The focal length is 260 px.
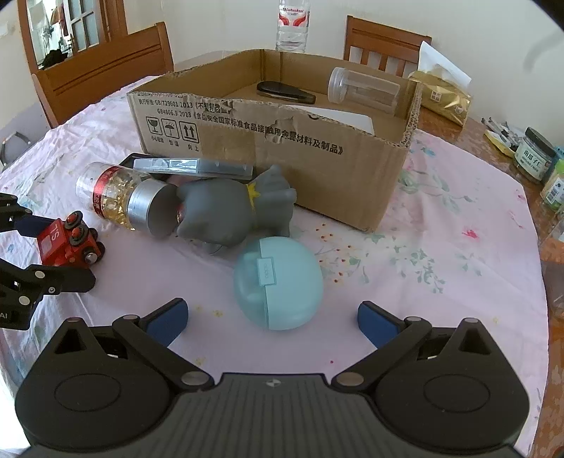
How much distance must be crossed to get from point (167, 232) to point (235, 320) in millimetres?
81

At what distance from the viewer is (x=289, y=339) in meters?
0.139

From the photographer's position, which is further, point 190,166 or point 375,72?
point 375,72

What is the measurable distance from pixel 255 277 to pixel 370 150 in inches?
3.79

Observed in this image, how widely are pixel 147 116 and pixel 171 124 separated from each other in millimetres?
33

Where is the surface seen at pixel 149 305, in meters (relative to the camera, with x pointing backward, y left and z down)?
(-0.149, 0.077, 0.040)

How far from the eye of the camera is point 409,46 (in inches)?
30.27

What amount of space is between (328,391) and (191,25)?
1.832 meters

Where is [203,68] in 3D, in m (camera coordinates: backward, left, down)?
(-0.262, 0.085, -0.212)

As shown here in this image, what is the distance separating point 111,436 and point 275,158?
6.82 inches

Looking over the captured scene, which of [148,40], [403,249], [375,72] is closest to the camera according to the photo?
[403,249]

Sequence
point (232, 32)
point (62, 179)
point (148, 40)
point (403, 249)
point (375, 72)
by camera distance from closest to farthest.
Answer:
point (403, 249), point (62, 179), point (375, 72), point (148, 40), point (232, 32)

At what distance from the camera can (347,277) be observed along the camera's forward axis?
0.164 m

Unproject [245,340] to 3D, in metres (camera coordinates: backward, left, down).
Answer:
(-0.139, 0.015, 0.055)

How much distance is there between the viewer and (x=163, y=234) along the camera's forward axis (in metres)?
0.174

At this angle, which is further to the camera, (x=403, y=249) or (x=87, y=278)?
(x=403, y=249)

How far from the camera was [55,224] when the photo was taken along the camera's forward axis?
0.507 ft

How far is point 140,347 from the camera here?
0.217 ft

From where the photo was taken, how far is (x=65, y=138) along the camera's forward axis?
29.9 centimetres

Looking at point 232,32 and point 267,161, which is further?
point 232,32

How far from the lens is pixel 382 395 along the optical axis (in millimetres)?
48

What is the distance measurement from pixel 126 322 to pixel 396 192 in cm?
22.7

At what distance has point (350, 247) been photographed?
0.587ft
